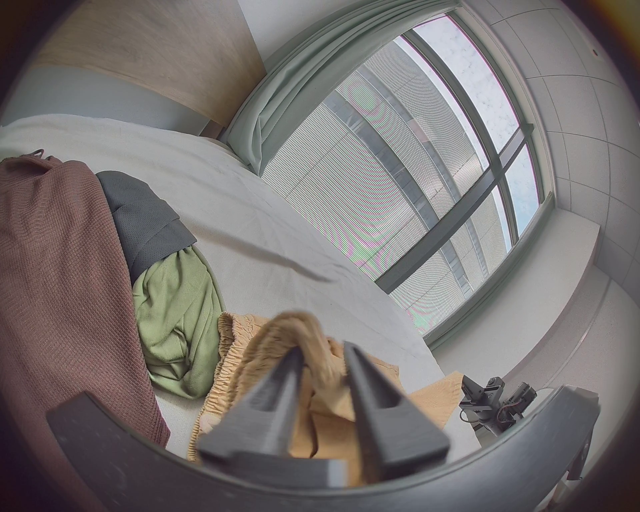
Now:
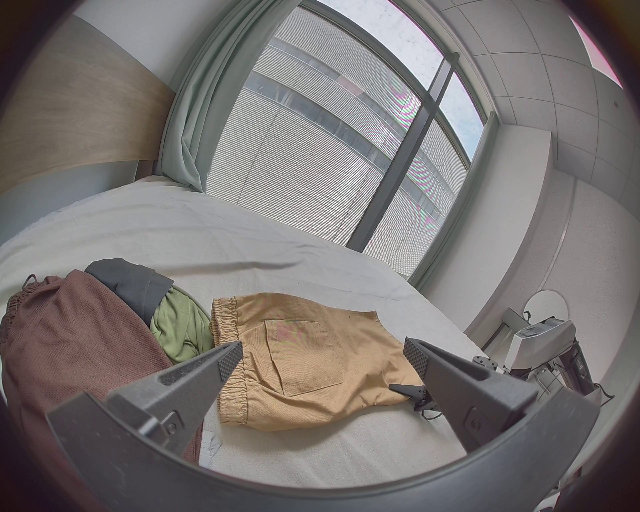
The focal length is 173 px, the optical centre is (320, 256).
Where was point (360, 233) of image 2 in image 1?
[390, 277]
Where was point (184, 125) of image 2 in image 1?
[265, 104]
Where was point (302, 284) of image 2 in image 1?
[334, 306]
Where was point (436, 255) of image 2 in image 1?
[459, 322]
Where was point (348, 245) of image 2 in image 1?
[377, 283]
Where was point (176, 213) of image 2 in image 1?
[227, 180]
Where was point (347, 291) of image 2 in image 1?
[374, 330]
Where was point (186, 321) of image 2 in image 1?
[189, 299]
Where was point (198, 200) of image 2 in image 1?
[252, 180]
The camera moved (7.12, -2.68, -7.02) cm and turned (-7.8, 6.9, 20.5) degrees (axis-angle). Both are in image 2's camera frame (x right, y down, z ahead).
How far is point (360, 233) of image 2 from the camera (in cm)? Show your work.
Same point in image 1: (390, 277)
Lens distortion: small
With the camera's turn undone = (390, 277) rotated by (7.8, -6.9, -20.5) degrees = (366, 232)
Disparity in x = 366 - 360 = 6 px, too small to triangulate
Depth by eye ~ 149.0 cm
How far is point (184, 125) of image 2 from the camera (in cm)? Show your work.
Same point in image 1: (265, 104)
Lens distortion: too large to triangulate
Depth by eye ~ 58.1 cm
